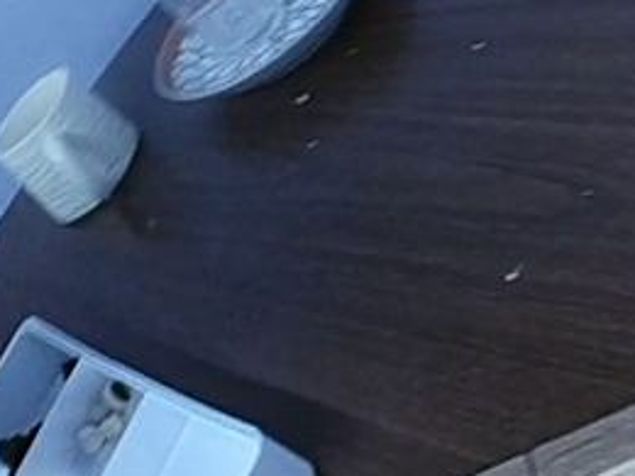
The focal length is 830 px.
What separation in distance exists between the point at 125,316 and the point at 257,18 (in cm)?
24.9

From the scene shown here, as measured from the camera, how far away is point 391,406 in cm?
37.3

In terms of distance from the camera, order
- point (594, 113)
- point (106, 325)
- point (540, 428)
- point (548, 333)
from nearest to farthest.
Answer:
point (540, 428), point (548, 333), point (594, 113), point (106, 325)

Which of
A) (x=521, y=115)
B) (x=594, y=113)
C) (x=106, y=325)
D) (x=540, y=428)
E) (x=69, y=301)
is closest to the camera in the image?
(x=540, y=428)

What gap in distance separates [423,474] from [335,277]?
13.5cm

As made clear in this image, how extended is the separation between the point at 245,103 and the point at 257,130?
0.045 metres

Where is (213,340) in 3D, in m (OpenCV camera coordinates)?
(-0.061, 0.059, 0.478)

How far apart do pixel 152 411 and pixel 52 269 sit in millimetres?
267

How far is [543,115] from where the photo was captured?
16.65 inches

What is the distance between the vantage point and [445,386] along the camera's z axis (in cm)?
36.0

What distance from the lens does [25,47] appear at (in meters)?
0.847

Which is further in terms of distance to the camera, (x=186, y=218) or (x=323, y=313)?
(x=186, y=218)

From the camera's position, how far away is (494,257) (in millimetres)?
387

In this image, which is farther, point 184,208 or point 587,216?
point 184,208

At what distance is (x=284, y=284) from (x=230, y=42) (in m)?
0.254

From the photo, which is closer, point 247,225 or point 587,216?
point 587,216

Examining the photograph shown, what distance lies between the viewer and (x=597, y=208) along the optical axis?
36.4 cm

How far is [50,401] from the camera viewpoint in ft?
1.781

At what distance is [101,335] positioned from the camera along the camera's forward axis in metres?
0.557

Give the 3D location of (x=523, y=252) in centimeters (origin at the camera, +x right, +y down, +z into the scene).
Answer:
(9.6, 0.7, 37.7)

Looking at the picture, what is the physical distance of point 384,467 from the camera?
1.167 ft

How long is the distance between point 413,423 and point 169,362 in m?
0.185

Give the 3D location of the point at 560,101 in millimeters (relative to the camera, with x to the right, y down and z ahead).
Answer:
(128, -72, 421)
